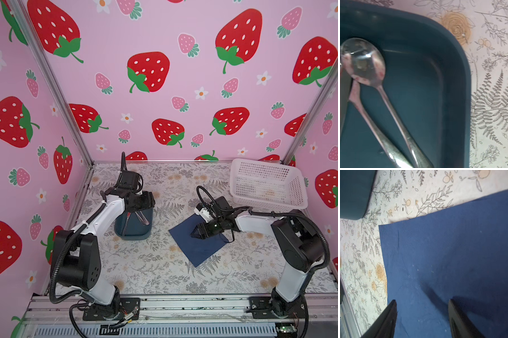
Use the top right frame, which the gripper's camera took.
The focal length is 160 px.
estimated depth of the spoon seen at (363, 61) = 18.3 cm
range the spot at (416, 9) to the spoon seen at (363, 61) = 8.5 cm
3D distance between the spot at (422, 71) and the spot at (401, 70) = 2.3 cm
